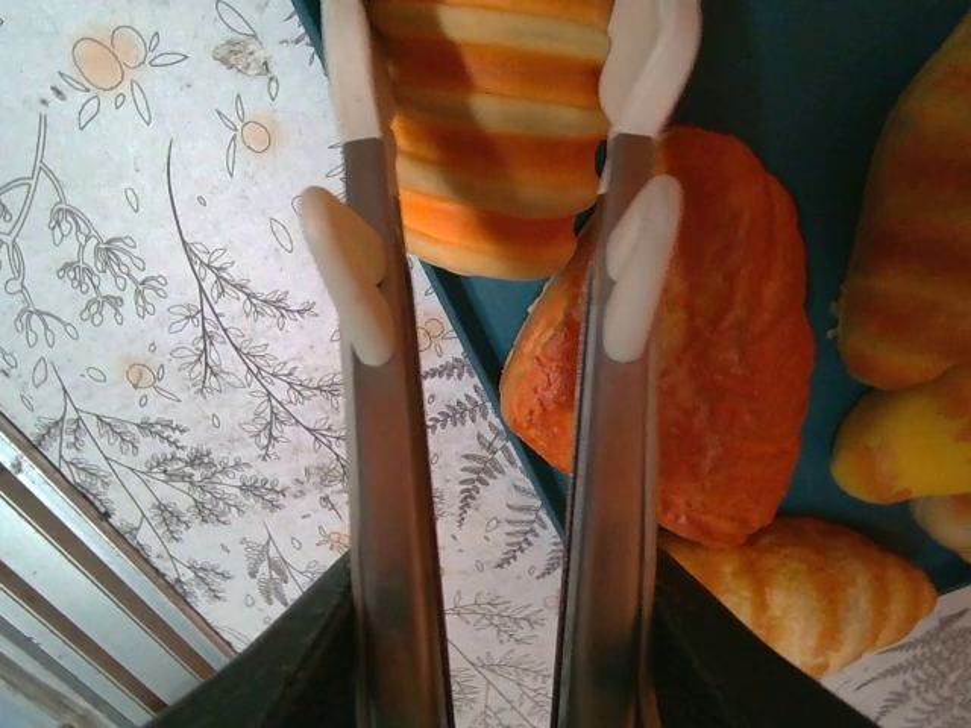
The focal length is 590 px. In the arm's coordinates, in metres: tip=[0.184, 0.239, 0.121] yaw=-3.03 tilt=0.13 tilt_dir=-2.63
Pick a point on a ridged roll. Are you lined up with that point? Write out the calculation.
Ridged roll: at (501, 122)
Where the gripper would land: (458, 344)
Error right in the picture ≈ 0.009 m
Error up in the picture ≈ 0.065 m
Picture right, in the arm's axes = (cos(yaw), sin(yaw)) = (cos(-3.03), sin(-3.03)) = (-0.994, -0.111)
Picture up, in the arm's axes = (-sin(yaw), cos(yaw)) = (0.111, -0.994)
Move = error right · picture right + error up · picture up = 0.009 · (-0.994, -0.111) + 0.065 · (0.111, -0.994) = (-0.002, -0.066) m
Target = tip + move = (0.184, 0.239) + (-0.002, -0.066) = (0.182, 0.173) m
Length of the move = √((-0.002)² + (-0.066)²) = 0.066 m
Lined up (within 0.02 m)? 0.066 ≥ 0.02, so no
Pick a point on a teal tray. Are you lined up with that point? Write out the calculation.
Teal tray: at (797, 76)
Where the gripper would land: (458, 344)
Error right in the picture ≈ 0.102 m
Error up in the picture ≈ 0.075 m
Picture right, in the arm's axes = (cos(yaw), sin(yaw)) = (cos(-3.03), sin(-3.03)) = (-0.994, -0.111)
Picture up, in the arm's axes = (-sin(yaw), cos(yaw)) = (0.111, -0.994)
Move = error right · picture right + error up · picture up = 0.102 · (-0.994, -0.111) + 0.075 · (0.111, -0.994) = (-0.093, -0.086) m
Target = tip + move = (0.184, 0.239) + (-0.093, -0.086) = (0.091, 0.153) m
Length of the move = √((-0.093)² + (-0.086)²) = 0.127 m
Lined up (within 0.02 m)? 0.127 ≥ 0.02, so no
